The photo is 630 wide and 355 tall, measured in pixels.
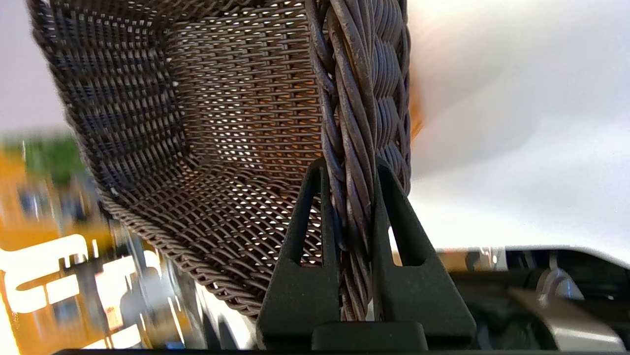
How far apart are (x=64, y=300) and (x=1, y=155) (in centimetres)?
110.3

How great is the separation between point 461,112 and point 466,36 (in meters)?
0.078

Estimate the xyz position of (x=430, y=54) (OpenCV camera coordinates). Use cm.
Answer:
(13.2, -14.3, 36.0)

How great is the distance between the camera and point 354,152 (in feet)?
0.364

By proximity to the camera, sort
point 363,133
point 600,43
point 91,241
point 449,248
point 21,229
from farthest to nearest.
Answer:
1. point 91,241
2. point 21,229
3. point 449,248
4. point 600,43
5. point 363,133

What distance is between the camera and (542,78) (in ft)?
0.938

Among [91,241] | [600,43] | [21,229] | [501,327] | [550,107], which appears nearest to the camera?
[600,43]

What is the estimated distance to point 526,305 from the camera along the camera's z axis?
325mm

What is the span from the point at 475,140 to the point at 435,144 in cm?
4.8

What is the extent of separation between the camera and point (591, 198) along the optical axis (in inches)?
10.99

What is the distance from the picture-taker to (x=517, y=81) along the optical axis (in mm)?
302

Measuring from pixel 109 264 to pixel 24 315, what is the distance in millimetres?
558

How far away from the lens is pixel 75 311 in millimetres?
2388

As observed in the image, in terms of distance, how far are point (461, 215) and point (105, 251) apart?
2.857m

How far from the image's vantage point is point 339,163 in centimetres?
11.6

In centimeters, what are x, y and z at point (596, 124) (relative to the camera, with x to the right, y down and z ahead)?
(23.7, -4.7, 26.5)

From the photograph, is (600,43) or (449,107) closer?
(600,43)

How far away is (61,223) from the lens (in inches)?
89.63

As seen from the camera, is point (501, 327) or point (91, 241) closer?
point (501, 327)

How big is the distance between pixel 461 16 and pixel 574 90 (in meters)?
0.128

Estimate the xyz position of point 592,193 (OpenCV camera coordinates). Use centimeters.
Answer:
(24.4, 1.1, 27.8)

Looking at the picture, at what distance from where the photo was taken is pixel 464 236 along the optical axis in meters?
0.383

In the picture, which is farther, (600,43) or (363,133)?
(600,43)
